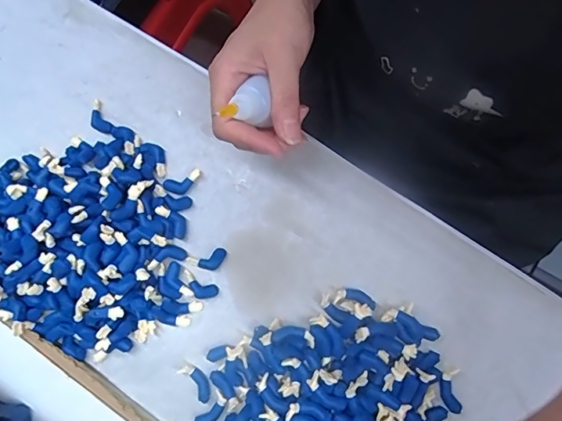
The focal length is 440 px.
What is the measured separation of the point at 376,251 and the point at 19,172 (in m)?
0.28

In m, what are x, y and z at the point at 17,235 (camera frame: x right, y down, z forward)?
(-0.181, 0.017, 0.304)

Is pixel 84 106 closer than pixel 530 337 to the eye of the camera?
No

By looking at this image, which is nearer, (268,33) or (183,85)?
(268,33)

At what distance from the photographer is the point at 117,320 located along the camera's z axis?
0.31 m

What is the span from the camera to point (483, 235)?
0.41 m

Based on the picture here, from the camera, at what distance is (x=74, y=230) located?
310mm

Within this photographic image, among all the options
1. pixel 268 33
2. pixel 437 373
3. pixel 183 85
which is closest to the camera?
pixel 268 33

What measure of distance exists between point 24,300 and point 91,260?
57mm

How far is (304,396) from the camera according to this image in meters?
0.29

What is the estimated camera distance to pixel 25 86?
0.35 meters

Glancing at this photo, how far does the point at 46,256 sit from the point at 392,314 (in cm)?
23.9

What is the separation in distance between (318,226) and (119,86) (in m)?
0.19

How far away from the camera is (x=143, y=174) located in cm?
32.5

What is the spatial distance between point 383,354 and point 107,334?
190mm

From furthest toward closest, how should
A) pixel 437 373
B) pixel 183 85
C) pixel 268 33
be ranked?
pixel 183 85 > pixel 437 373 > pixel 268 33

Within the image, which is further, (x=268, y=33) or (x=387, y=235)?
(x=387, y=235)

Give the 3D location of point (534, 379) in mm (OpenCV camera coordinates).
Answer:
(175, 117, 305)

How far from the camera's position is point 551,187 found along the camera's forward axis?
1.277ft

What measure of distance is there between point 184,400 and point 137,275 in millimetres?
96

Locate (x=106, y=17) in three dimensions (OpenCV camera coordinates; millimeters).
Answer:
(-139, -153, 350)

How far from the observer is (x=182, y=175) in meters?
0.34

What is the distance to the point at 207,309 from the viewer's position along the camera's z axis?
32.0 centimetres
